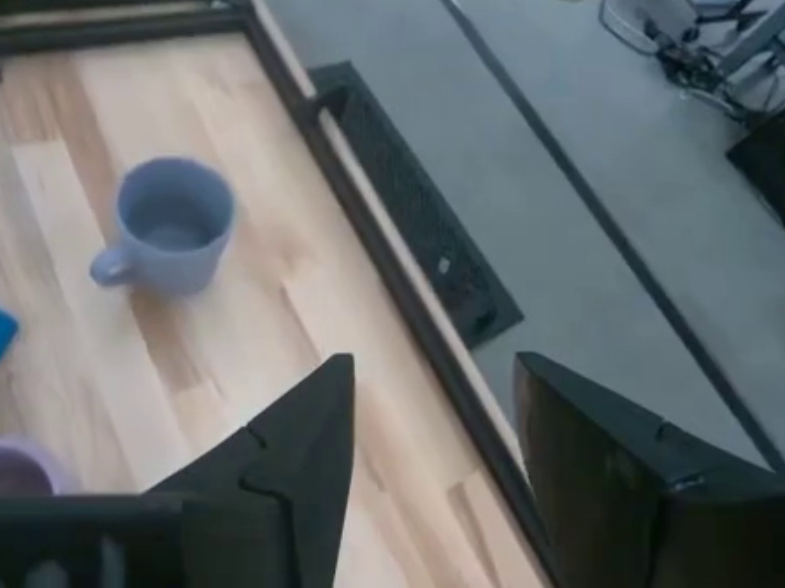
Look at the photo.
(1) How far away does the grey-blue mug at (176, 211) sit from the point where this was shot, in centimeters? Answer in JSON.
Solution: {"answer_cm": 48.9}
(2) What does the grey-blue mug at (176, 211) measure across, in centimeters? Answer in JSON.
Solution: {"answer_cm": 8.9}
